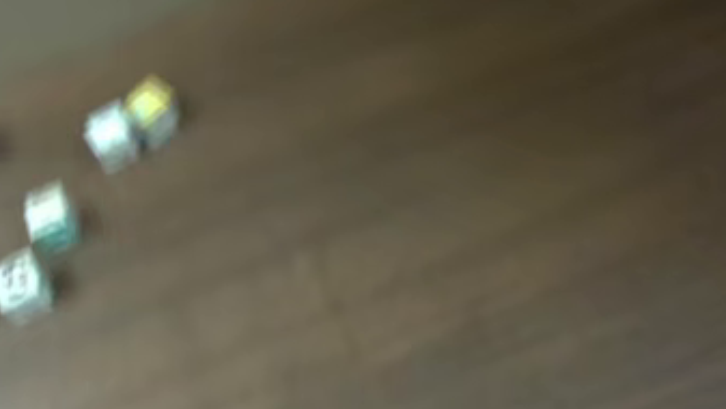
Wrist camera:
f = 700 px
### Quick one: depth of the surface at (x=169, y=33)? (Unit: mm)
639 mm

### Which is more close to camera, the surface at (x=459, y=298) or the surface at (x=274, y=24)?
the surface at (x=459, y=298)

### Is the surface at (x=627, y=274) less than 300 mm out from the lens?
no

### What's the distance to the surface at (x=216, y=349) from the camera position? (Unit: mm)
475 mm

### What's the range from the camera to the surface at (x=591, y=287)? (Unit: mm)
494 mm

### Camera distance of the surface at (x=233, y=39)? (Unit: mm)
632 mm

